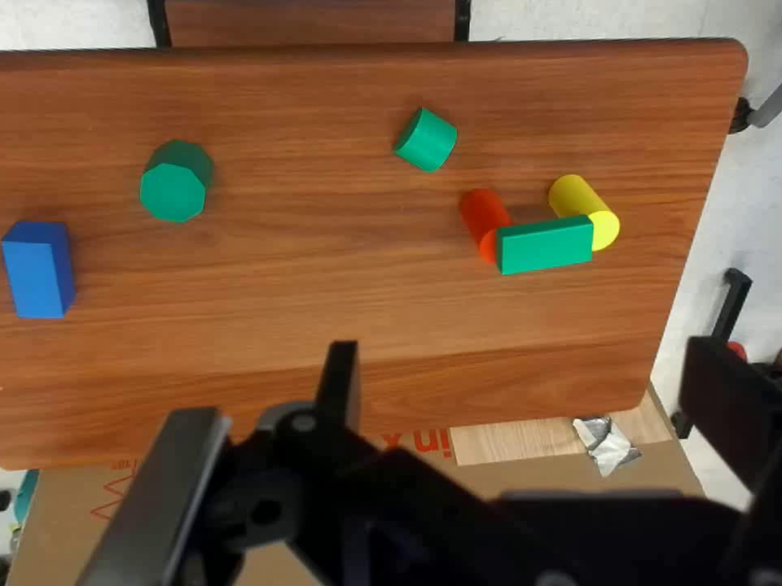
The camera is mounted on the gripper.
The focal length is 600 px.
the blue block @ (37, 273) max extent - 66 mm
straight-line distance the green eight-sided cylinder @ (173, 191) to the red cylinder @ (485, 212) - 203 mm
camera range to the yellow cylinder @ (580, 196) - 427 mm
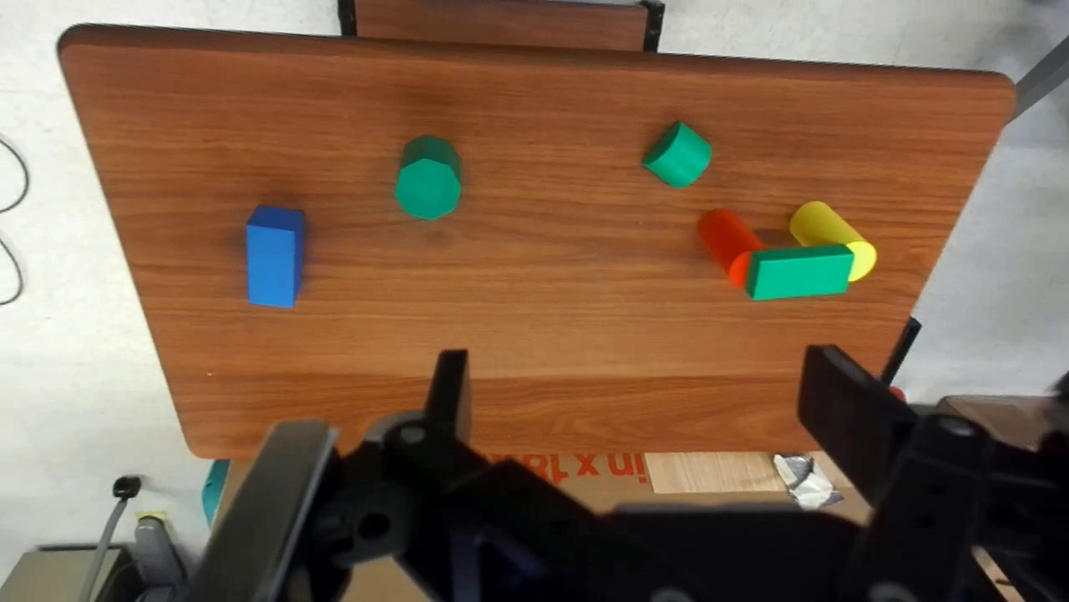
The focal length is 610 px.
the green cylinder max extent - 52 mm
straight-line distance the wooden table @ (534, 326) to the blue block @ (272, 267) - 194 mm
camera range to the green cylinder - 366 mm
